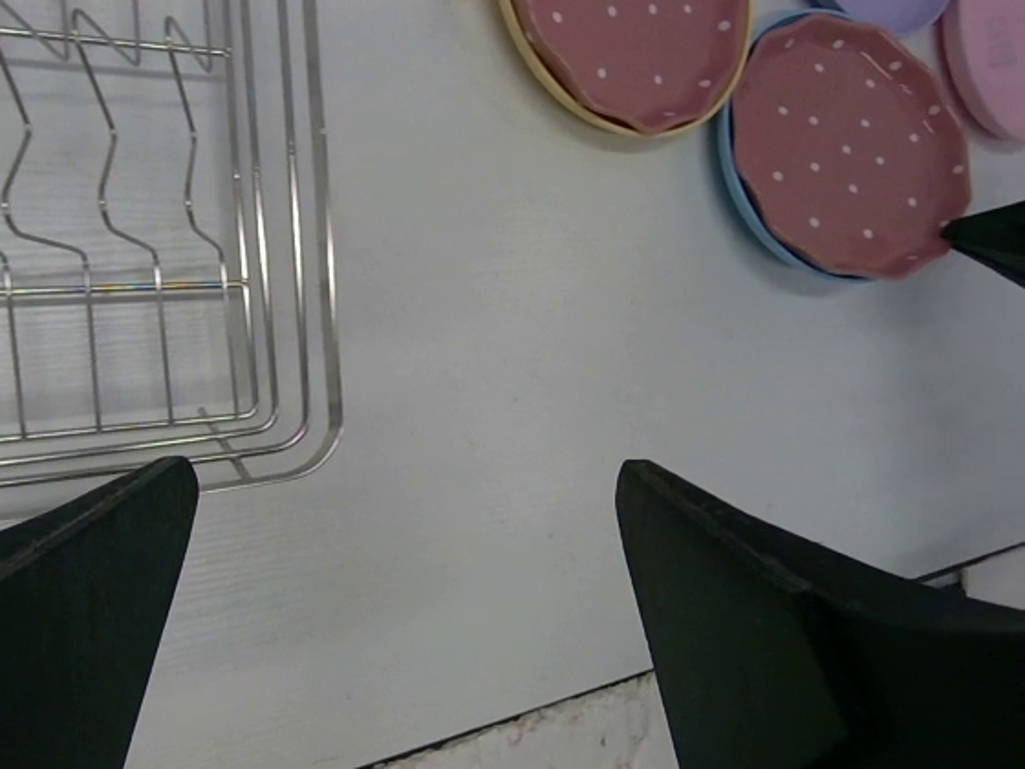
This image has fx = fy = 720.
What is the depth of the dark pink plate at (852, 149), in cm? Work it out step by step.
True span ≈ 19.3 cm
Opposite edges: (788, 26), (911, 272)
Apparent span = sqrt((911 - 788)^2 + (272 - 26)^2) = 275 px
Depth = focal length * true span / apparent span = 720 * 19.3 / 275 = 50.5 cm
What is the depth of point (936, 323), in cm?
60.2
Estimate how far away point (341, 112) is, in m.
0.382
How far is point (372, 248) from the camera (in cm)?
39.1
